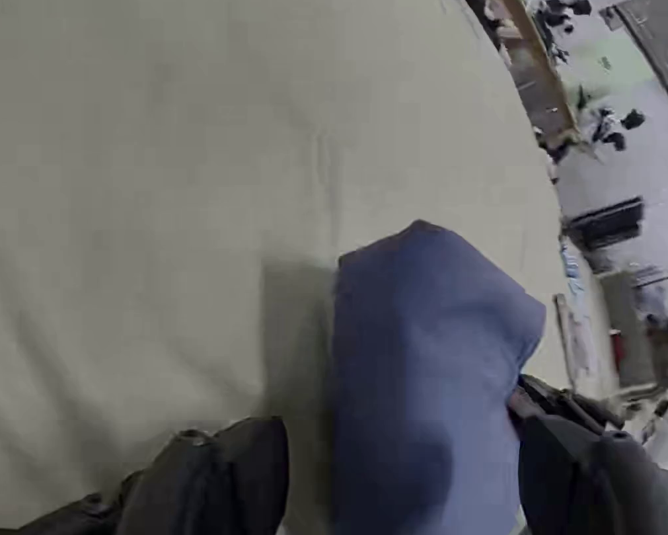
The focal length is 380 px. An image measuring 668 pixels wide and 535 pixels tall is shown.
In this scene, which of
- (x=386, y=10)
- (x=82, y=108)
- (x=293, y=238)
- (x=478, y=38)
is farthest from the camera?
(x=478, y=38)

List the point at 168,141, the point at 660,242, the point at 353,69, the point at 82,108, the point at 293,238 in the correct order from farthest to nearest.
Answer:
the point at 660,242 → the point at 353,69 → the point at 293,238 → the point at 168,141 → the point at 82,108

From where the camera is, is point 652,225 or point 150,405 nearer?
point 150,405

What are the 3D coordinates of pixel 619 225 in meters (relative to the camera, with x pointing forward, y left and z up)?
(4.910, -4.626, 0.658)

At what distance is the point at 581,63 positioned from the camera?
388.6 centimetres

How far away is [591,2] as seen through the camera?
4363mm

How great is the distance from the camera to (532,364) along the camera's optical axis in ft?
1.35

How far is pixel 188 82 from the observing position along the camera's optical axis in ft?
0.47

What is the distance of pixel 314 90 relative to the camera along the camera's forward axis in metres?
0.21

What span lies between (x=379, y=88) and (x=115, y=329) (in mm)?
257

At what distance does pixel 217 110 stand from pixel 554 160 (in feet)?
14.87

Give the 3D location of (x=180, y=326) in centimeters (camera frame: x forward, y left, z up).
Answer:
(12.2, 5.2, -2.0)

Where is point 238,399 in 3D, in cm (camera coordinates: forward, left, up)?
(13.1, 3.6, -4.8)

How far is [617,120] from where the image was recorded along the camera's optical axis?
3085 mm

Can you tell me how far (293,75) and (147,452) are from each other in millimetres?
195

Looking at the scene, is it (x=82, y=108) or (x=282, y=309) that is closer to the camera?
(x=82, y=108)

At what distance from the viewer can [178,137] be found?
0.14 meters

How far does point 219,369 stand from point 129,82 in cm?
11.2

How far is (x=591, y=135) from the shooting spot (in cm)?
318.9

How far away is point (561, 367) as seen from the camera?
1.738 ft

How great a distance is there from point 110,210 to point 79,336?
41mm

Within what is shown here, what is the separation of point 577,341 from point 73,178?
795 mm
